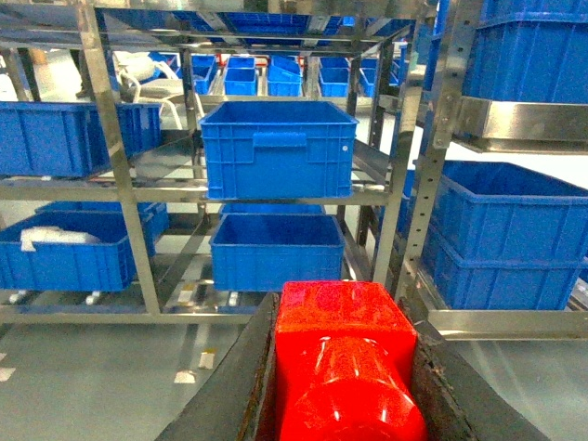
additional distance the shelf @ (116, 184) beyond the red block @ (345, 360) ... 82.9 cm
additional distance the surface at (387, 247) beyond the surface at (429, 387) ... 92.1 cm
additional distance the surface at (405, 286) beyond the surface at (204, 120) ... 32.7 cm
additional distance the surface at (159, 217) beyond the surface at (566, 193) ... 58.4 cm
direct distance the surface at (405, 286)–the shelf @ (116, 184) ... 83.9 cm
the surface at (333, 395) camera range ... 6.6 cm
range the red block @ (345, 360) to the surface at (566, 193) ... 121.4 cm
true distance the surface at (159, 217) to the surface at (429, 387) ... 165.2 cm
